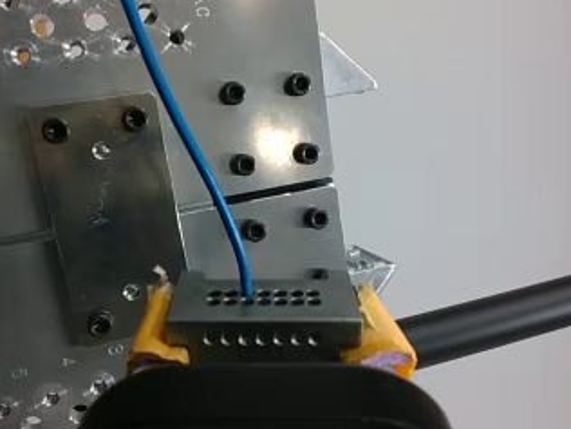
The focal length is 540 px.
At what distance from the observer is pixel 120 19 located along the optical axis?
21.5cm

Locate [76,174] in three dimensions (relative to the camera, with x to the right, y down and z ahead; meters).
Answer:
(-0.083, -0.016, 0.213)

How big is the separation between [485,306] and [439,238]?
2.16 inches

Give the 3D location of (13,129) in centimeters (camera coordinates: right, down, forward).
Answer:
(-10.6, -3.3, 20.8)

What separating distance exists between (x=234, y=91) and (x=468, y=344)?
0.661ft

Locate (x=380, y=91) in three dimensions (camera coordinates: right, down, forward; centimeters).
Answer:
(4.8, -6.3, 28.4)

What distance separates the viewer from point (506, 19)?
301 millimetres

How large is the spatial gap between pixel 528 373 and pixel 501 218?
0.319 feet

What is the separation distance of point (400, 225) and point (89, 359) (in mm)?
175

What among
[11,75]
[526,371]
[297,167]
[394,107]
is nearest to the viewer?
[11,75]

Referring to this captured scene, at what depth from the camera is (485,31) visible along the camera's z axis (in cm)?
29.9

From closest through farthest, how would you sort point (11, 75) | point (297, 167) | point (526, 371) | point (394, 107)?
1. point (11, 75)
2. point (297, 167)
3. point (394, 107)
4. point (526, 371)

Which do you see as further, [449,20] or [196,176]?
[449,20]

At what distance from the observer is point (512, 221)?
0.33 m

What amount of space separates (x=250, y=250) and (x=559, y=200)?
201mm

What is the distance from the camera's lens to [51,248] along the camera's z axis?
217 millimetres

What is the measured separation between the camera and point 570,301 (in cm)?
34.0

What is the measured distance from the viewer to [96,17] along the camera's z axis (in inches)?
8.33

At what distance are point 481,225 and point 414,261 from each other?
1.76 inches

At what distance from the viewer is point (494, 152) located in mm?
314

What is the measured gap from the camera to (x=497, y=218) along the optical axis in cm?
32.4

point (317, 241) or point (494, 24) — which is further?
point (494, 24)
